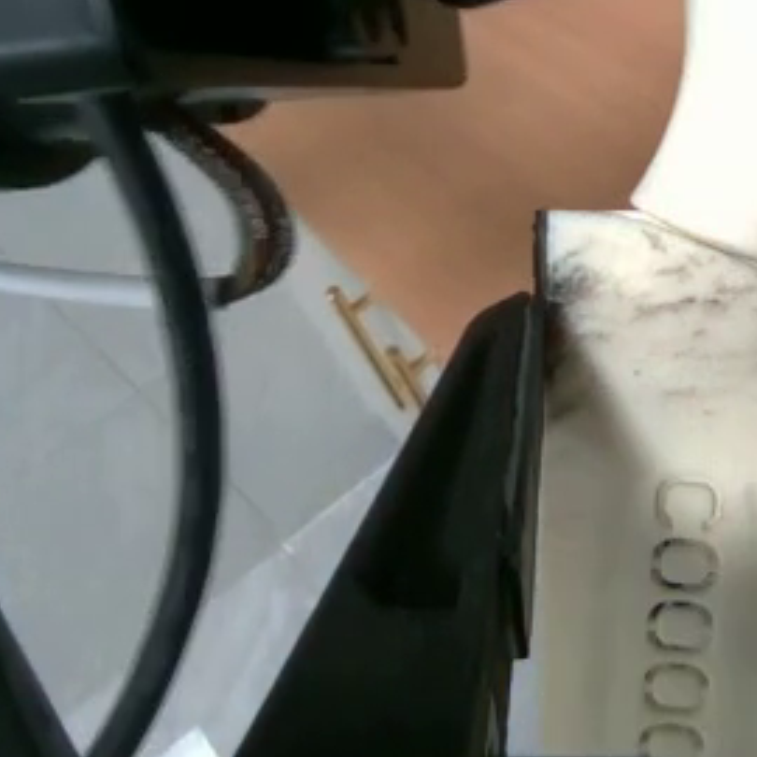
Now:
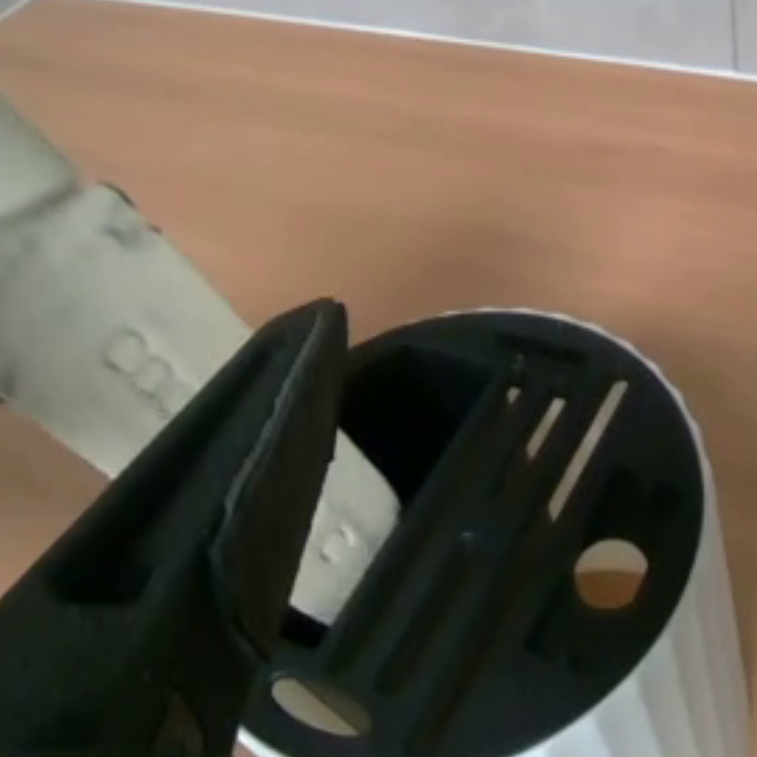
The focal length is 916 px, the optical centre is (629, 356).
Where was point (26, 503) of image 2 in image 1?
[522, 219]
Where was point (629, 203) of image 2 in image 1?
out of view
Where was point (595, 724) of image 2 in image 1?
out of view
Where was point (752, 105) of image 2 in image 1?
out of view
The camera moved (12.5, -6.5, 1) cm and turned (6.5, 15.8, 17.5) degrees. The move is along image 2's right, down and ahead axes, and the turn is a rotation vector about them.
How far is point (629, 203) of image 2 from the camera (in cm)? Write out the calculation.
Same point in image 1: out of view, so can't triangulate
Estimated depth ≈ 67.1 cm
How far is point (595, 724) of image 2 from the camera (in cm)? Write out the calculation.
Same point in image 1: out of view, so can't triangulate
Estimated depth ≈ 22.5 cm
